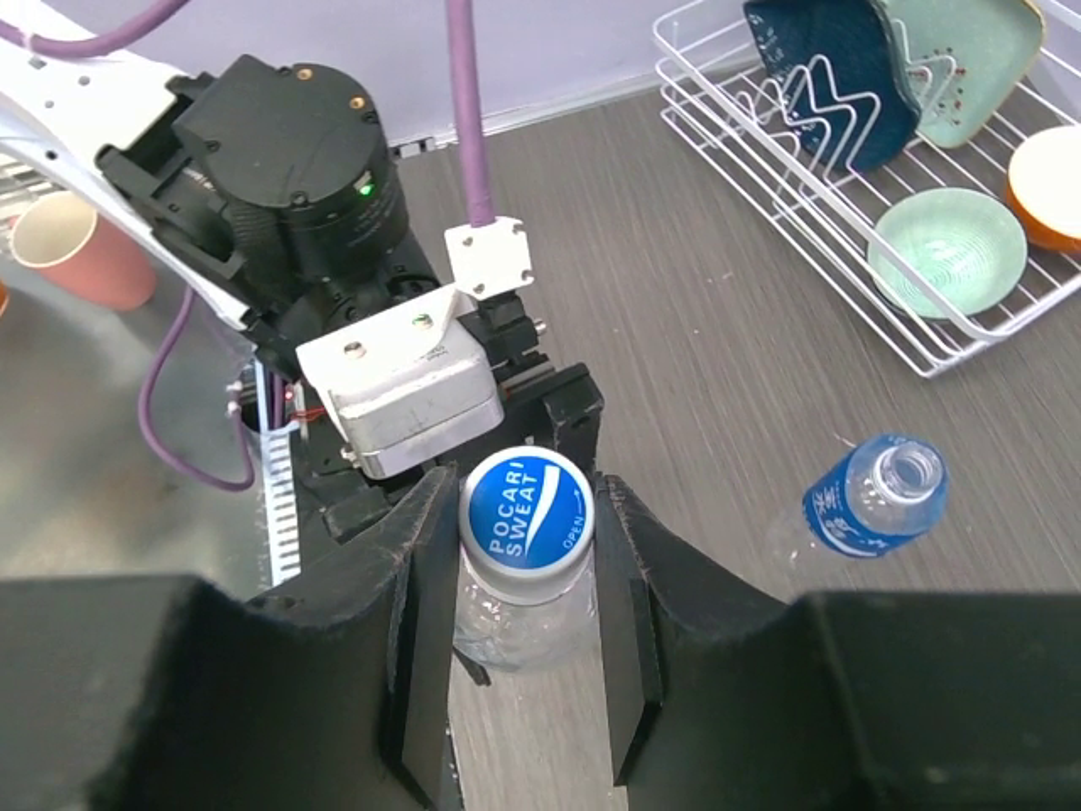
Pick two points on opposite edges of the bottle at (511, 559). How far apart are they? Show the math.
Actual size ≈ 1.8 cm
Edge pixels: (463, 559), (592, 559)
Apparent size = 592 − 463 = 129 px
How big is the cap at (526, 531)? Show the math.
Actual size ≈ 3.1 cm
Edge pixels: (526, 446), (526, 604)
Apparent size = 604 − 446 = 158 px
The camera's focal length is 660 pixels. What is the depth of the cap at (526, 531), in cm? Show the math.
Depth = focal length × actual size ÷ apparent size = 660 × 3.1 ÷ 158 = 12.9 cm
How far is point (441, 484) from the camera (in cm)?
12.7
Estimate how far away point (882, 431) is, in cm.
55.6
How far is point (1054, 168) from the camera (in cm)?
55.0
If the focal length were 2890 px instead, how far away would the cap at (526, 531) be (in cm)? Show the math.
Depth = focal length × actual size ÷ apparent size = 2890 × 3.1 ÷ 158 = 56.7 cm
